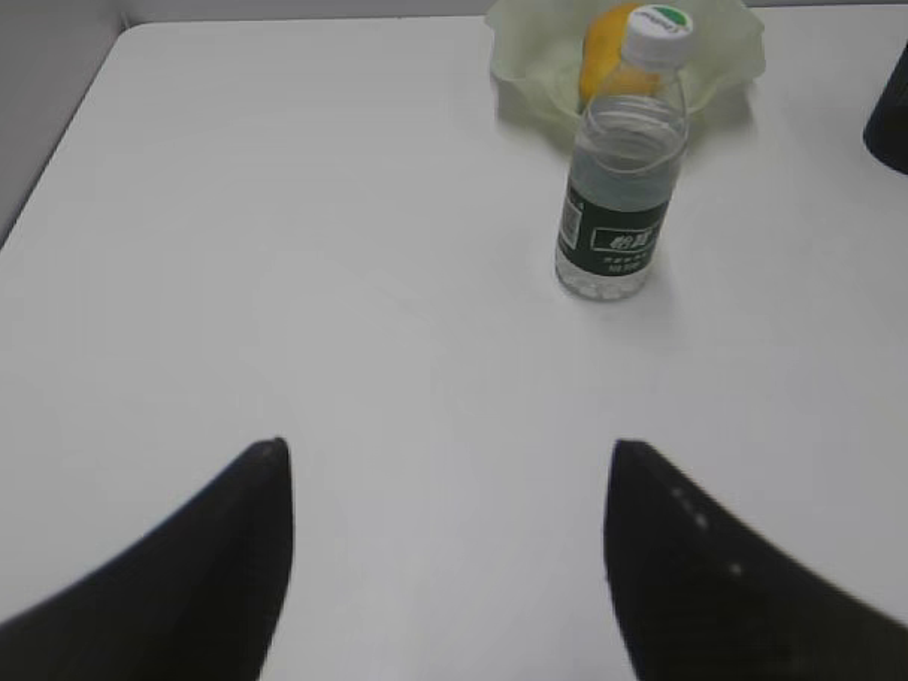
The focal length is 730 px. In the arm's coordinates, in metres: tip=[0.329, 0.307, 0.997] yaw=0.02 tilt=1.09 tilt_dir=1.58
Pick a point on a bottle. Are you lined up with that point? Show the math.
Bottle: at (619, 188)
Going straight down, the gripper lands: below the picture
Error right in the picture: about 0.095 m
Error up in the picture: about 0.242 m
Picture right, in the arm's axes = (cos(yaw), sin(yaw)) = (cos(0.02), sin(0.02)) = (1.000, 0.020)
Picture up, in the arm's axes = (-sin(yaw), cos(yaw)) = (-0.020, 1.000)
Move = error right * picture right + error up * picture up = 0.095 * (1.000, 0.020) + 0.242 * (-0.020, 1.000) = (0.090, 0.244) m
Target = tip + move = (0.329, 0.307) + (0.090, 0.244) = (0.419, 0.551) m
Length of the move = sqrt(0.090^2 + 0.244^2) = 0.260 m
Lined up (within 0.02 m)? 0.260 >= 0.02, so no
